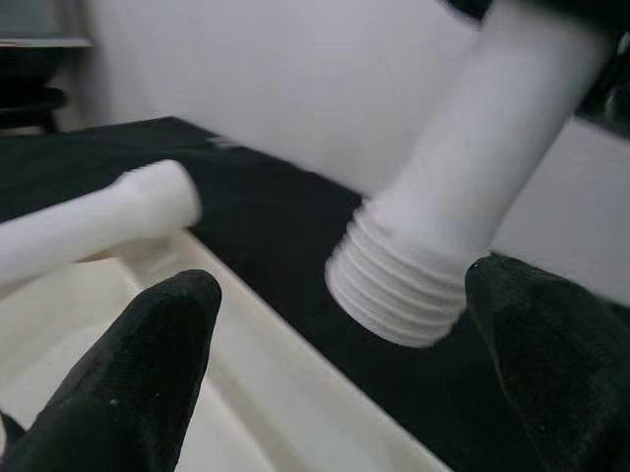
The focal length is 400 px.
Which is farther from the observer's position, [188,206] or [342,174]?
[342,174]

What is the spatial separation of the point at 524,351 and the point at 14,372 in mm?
283

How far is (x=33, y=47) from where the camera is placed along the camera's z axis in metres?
0.798

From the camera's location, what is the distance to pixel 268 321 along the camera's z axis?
285 mm

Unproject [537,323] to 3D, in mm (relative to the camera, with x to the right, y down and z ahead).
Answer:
(39, 16, 71)

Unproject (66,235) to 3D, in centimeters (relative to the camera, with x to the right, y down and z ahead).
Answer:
(-17.3, 0.1, 27.4)

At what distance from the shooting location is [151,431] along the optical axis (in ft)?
0.206

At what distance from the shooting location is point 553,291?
0.246 ft

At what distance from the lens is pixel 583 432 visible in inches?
2.40

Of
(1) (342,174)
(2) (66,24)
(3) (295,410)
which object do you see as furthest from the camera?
(2) (66,24)

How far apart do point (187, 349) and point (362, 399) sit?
0.155 meters

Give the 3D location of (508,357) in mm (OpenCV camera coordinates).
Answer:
(38, 25, 80)

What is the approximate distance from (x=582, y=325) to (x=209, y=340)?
0.074 m

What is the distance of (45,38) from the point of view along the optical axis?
814 millimetres

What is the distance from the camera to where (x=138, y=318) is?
7.1 cm

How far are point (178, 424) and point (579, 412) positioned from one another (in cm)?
6.7

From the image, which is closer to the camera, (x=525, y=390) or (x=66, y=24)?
(x=525, y=390)

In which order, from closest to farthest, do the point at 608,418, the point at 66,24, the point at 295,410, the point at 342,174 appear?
the point at 608,418 → the point at 295,410 → the point at 342,174 → the point at 66,24

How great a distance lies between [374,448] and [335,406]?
0.102 feet

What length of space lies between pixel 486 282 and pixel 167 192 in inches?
10.56

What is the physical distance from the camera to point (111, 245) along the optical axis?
0.966 feet

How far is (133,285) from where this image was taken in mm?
294

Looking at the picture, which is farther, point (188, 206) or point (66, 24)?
point (66, 24)
